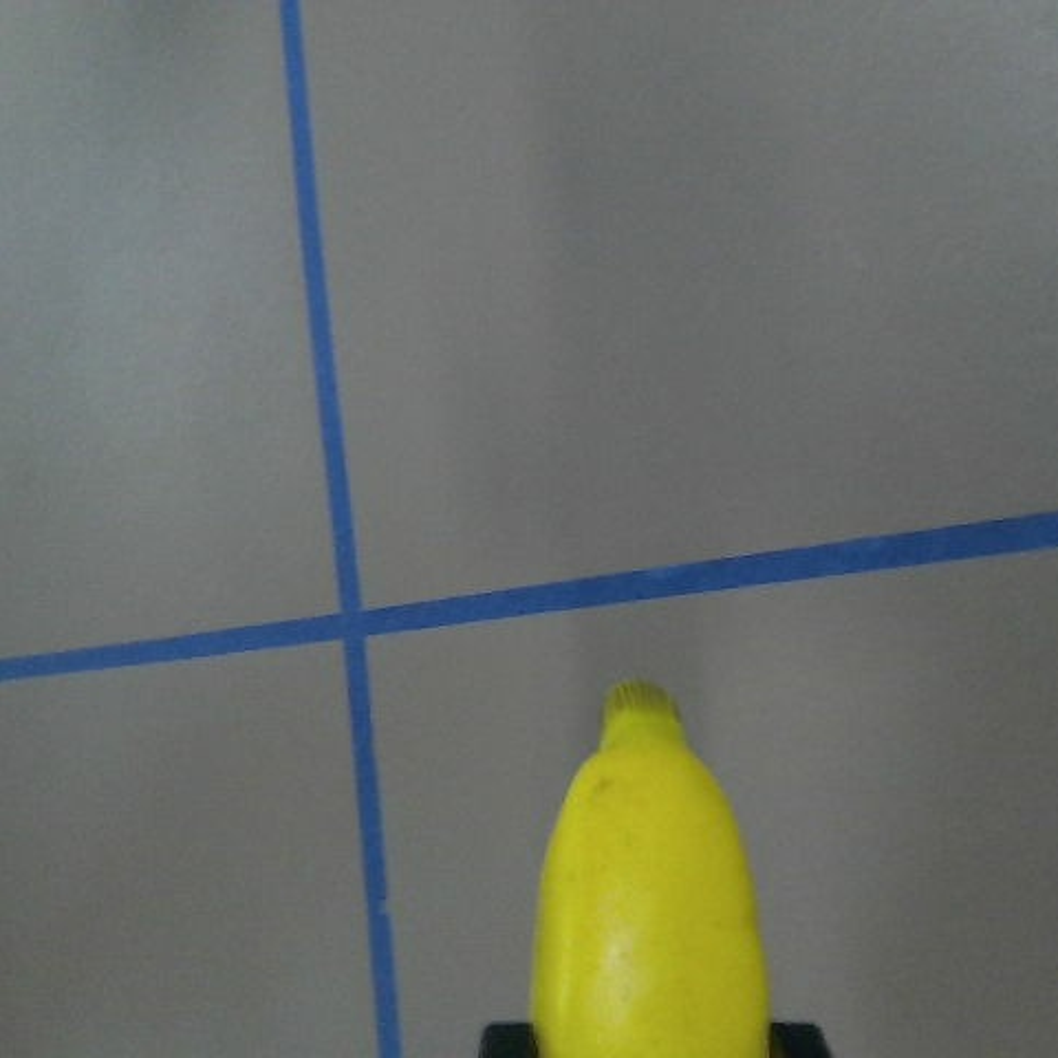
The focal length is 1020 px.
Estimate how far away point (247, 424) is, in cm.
41.2
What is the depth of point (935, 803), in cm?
28.9
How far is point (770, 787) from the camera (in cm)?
31.0
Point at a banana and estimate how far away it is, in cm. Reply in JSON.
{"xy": [646, 948], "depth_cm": 14.7}
